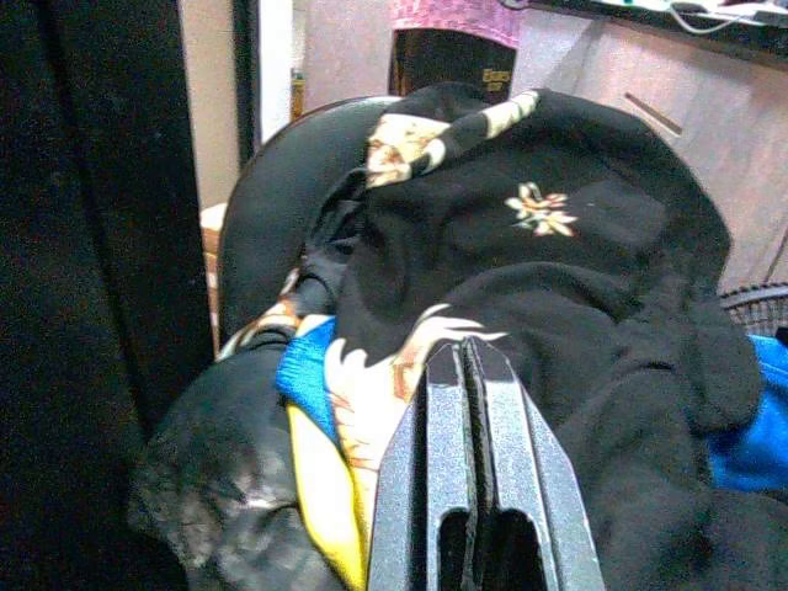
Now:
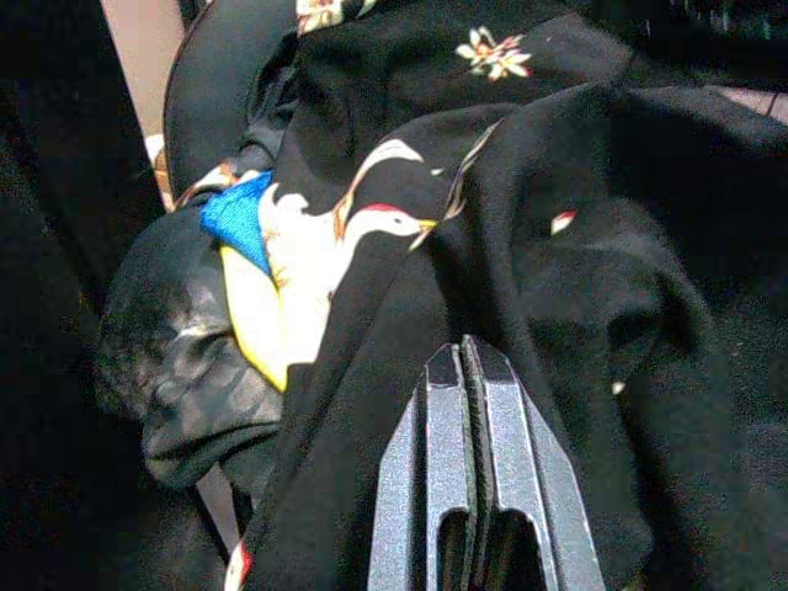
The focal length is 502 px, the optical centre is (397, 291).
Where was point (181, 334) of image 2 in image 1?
[249, 503]
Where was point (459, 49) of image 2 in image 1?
[509, 201]
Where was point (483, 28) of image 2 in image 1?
[532, 184]
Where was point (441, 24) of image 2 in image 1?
[496, 180]
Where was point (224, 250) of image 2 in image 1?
[292, 410]
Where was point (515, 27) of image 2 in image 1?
[561, 186]
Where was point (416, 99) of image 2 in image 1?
[471, 248]
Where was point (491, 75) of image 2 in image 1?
[538, 231]
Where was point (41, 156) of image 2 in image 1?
[119, 279]
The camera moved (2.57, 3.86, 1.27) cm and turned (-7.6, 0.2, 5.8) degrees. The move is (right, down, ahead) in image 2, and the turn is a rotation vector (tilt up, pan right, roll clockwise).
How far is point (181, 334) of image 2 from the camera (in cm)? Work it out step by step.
In image 1: (249, 503)
Lens distortion: small
With the camera's turn undone = (249, 503) rotated by (7.6, -0.2, -5.8) degrees = (272, 442)
Disparity in y = 442 - 334 = 108 px
Pixels from centre = 442 - 291 = 151 px
Depth = (focal length * move down - pixels from centre * move ahead) / disparity = (502 * 3.86 - 151 * 1.27) / 108 = (1937.72 - 191.77) / 108 = 1745.95 / 108 = 16.2 cm
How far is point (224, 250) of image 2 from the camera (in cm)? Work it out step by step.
In image 1: (292, 410)
Lens distortion: small
With the camera's turn undone = (292, 410) rotated by (7.6, -0.2, -5.8) degrees = (302, 351)
Disparity in y = 351 - 250 = 101 px
Pixels from centre = 351 - 291 = 60 px
Depth = (focal length * move down - pixels from centre * move ahead) / disparity = (502 * 3.86 - 60 * 1.27) / 101 = (1937.72 - 76.2) / 101 = 1861.52 / 101 = 18.4 cm
